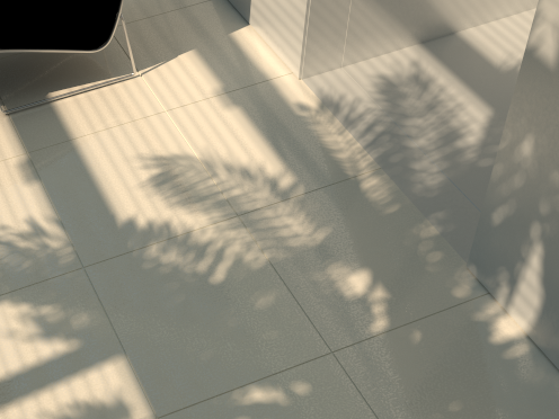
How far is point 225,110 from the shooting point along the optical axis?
6.02 metres

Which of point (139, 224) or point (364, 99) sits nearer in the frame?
point (139, 224)

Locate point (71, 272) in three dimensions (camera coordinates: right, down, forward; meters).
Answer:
(-1.02, 0.31, 4.99)

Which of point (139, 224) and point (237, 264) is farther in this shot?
point (139, 224)

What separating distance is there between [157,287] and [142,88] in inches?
72.6

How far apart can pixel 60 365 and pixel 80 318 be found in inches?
12.3

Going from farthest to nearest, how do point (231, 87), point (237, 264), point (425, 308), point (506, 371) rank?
point (231, 87) → point (237, 264) → point (425, 308) → point (506, 371)

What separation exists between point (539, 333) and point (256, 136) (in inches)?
86.4

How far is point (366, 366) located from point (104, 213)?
5.91 feet

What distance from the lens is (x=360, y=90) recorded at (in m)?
6.06

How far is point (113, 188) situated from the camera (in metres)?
5.51

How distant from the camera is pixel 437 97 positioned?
19.4 feet

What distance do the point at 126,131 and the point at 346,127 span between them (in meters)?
1.25

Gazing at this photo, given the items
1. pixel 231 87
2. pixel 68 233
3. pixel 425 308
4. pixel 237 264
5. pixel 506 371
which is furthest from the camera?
pixel 231 87

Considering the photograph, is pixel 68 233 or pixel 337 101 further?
pixel 337 101

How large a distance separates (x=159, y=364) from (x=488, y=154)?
2.17 meters

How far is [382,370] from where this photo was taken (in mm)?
4221

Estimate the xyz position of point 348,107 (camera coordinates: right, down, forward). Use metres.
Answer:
(0.40, -0.56, 5.93)

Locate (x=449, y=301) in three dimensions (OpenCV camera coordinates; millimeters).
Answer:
(776, 406, 4529)

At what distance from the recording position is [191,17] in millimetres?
6970

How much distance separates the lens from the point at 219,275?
4844 mm

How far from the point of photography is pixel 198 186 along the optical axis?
5.45m

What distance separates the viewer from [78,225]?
5.28 metres
